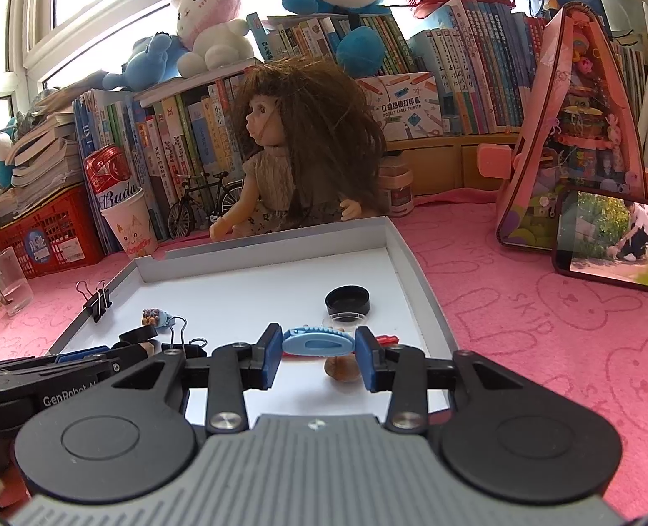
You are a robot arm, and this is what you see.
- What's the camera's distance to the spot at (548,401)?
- About 2.1 inches from the camera.
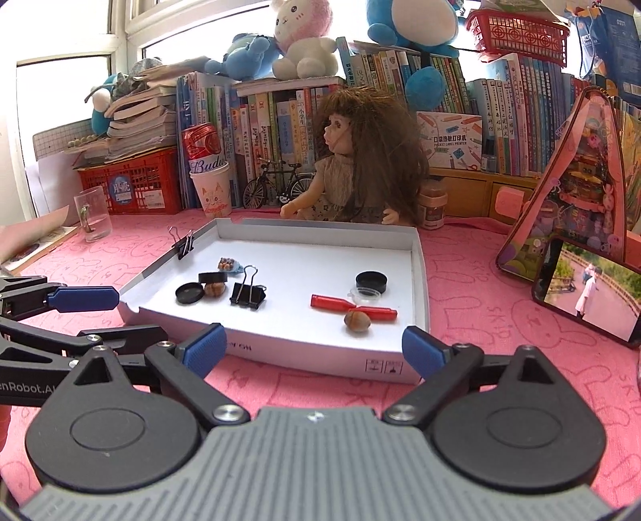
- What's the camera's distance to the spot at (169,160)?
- About 22.3 inches from the camera.
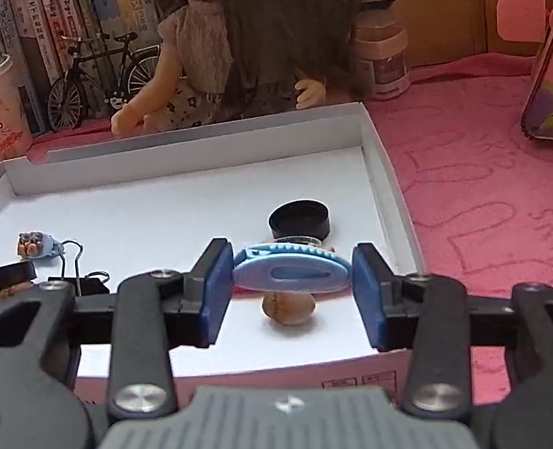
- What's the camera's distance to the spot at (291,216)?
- About 11.5 inches from the camera.
